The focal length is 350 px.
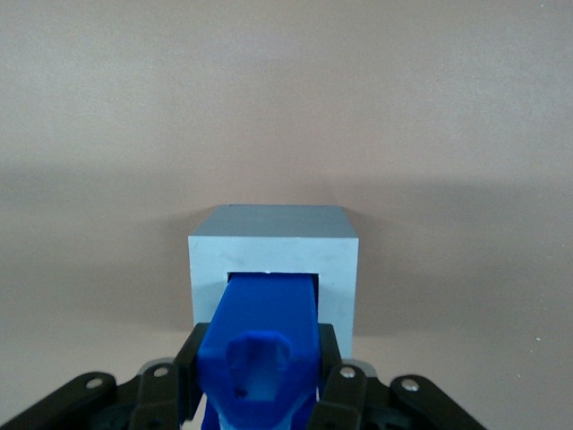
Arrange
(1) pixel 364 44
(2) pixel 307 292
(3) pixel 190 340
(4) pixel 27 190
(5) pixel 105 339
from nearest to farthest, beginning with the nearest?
(3) pixel 190 340
(2) pixel 307 292
(1) pixel 364 44
(4) pixel 27 190
(5) pixel 105 339

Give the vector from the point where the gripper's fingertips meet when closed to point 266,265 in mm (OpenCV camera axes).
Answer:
(-3, -27, 30)

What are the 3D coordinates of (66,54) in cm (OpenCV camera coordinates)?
(-15.2, -11.0, 23.3)

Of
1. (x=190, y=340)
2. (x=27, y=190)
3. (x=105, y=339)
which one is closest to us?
(x=190, y=340)

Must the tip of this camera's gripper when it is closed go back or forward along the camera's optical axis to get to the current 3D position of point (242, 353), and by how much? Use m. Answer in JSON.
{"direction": "back", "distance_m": 0.025}

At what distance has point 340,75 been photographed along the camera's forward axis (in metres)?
0.237

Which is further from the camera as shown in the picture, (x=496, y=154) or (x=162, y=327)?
(x=162, y=327)

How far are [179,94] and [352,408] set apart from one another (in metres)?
0.223

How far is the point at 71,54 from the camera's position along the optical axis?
23.3 centimetres

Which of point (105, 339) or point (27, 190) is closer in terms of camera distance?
point (27, 190)

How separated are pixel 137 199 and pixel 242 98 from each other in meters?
0.107

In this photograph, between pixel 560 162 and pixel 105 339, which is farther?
pixel 105 339

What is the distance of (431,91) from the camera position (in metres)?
0.239

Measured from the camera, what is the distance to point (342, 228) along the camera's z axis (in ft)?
0.665

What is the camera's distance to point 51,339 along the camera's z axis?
11.08 inches

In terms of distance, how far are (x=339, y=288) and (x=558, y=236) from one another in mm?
196

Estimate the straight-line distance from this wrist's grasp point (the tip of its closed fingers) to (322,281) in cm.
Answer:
4.6

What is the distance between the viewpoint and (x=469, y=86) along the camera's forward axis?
23.8 centimetres

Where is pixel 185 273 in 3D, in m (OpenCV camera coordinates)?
(-0.082, 0.045, 0.269)

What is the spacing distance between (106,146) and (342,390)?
0.762 feet

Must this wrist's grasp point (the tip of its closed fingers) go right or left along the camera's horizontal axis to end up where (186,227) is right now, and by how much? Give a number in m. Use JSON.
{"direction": "left", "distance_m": 0.069}

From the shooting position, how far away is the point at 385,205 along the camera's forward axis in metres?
0.257

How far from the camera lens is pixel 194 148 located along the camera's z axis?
247mm

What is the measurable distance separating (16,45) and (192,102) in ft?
0.402

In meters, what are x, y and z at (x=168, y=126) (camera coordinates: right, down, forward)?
(-0.086, -0.063, 0.244)

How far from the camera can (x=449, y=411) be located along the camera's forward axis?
0.288 ft

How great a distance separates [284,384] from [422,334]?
0.201m
